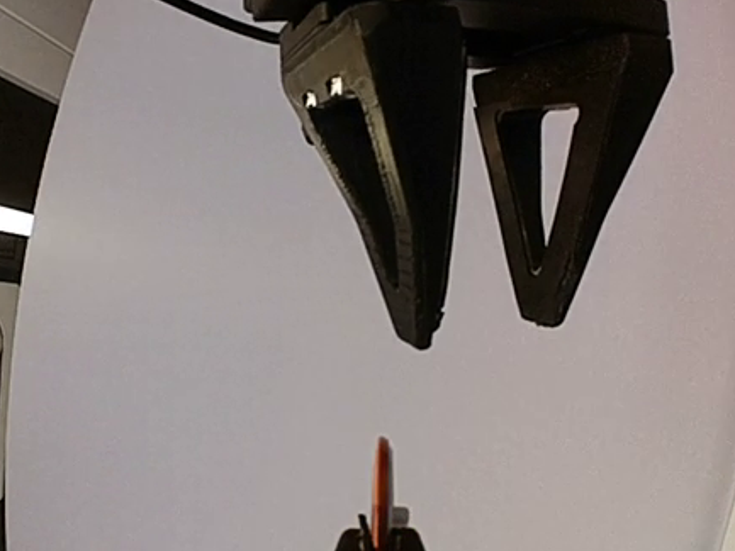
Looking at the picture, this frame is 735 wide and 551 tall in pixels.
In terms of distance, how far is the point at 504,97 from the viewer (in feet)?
0.531

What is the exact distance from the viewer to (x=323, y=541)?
2.016ft

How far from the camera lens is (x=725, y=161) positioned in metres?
0.562

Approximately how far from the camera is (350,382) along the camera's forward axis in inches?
24.66

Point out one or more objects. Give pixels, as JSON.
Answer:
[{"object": "small orange-red disc brooch", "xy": [381, 477]}]

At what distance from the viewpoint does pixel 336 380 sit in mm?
630

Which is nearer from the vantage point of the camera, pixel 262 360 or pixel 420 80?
pixel 420 80

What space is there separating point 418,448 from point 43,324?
20.63 inches

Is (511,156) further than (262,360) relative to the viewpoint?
No

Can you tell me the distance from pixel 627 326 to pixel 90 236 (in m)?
0.666

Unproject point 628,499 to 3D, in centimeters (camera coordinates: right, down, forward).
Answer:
(28.7, 25.0, 55.7)

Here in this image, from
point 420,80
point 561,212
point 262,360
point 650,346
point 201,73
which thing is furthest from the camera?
point 201,73

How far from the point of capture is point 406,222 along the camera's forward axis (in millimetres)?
117

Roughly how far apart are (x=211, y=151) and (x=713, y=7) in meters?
0.659

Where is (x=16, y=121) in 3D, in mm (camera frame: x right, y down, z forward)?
(-1499, -642, 2064)

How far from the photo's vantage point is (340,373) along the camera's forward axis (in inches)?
24.78

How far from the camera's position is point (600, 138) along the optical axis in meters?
0.128

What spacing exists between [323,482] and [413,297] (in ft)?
1.807
